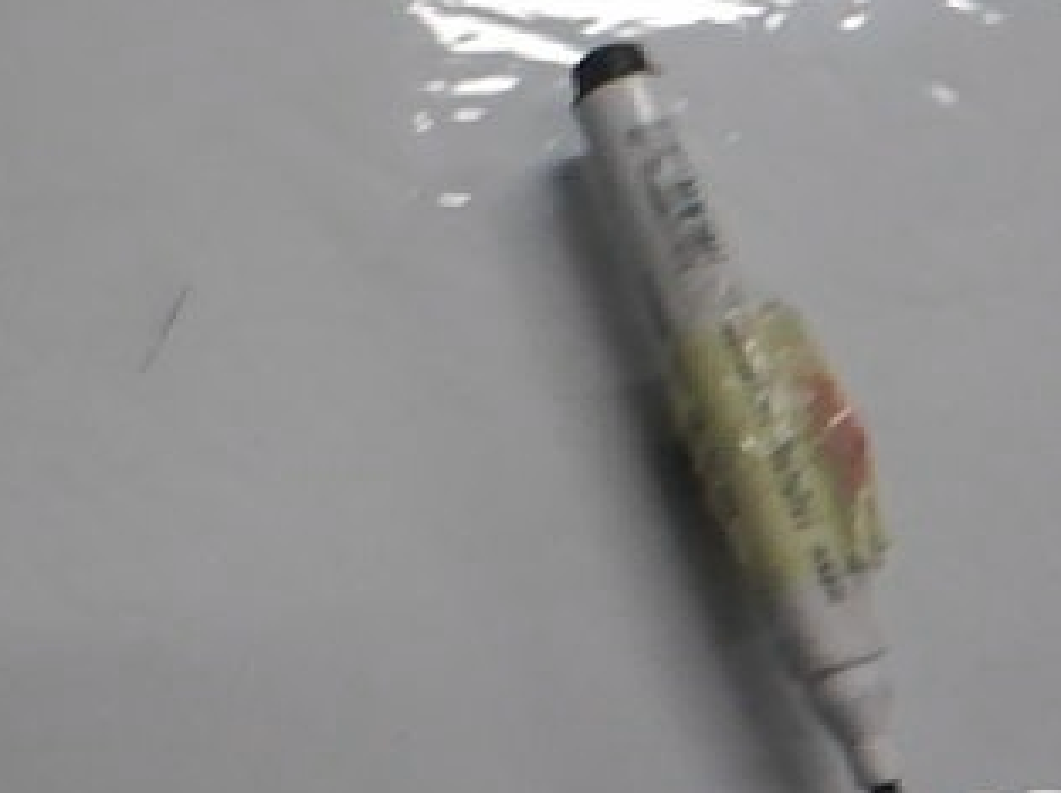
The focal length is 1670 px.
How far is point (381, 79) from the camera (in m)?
0.289
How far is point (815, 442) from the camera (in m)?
0.258
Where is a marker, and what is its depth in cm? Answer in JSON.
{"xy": [764, 418], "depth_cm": 25.6}
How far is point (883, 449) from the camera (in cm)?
27.8
